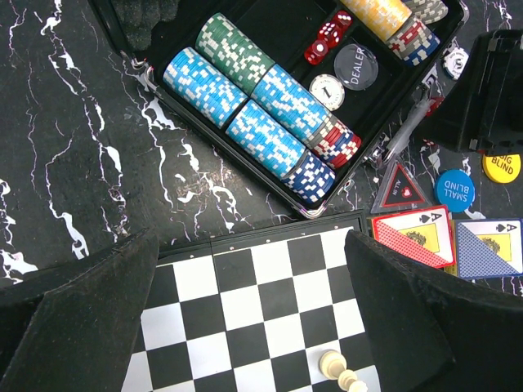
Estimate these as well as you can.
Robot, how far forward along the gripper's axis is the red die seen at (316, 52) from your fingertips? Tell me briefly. 235 millimetres ahead.
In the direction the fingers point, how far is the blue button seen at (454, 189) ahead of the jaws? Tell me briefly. Around 161 millimetres forward.
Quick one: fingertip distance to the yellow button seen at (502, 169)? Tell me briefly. Something like 381 millimetres.
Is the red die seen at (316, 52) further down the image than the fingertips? Nope.
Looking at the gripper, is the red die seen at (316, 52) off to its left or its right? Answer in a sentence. For the red die seen at (316, 52), it's right.
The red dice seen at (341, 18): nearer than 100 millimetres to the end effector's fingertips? nope
